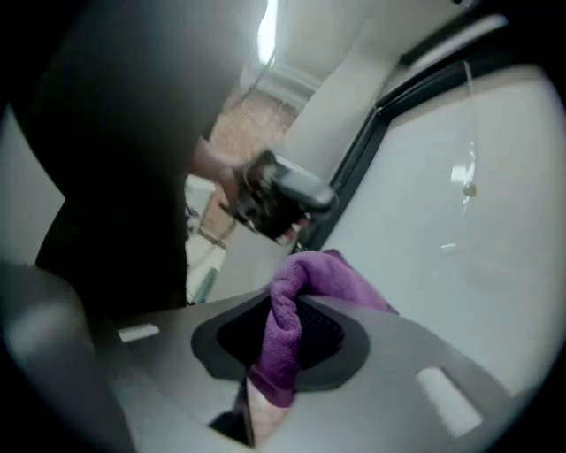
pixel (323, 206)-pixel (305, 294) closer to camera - pixel (305, 294)
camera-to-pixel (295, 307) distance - 0.09m
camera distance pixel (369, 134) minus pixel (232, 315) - 0.38m
